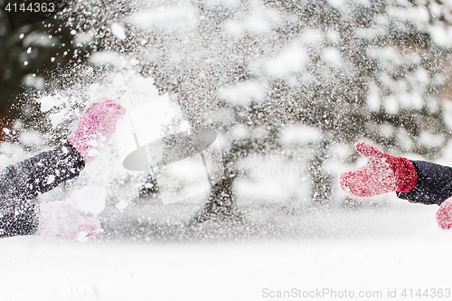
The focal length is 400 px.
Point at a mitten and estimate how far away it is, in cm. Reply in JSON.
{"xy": [379, 174], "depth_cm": 110.5}
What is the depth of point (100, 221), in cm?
118.0
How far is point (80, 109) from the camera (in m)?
1.16
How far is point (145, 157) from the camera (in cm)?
109.5
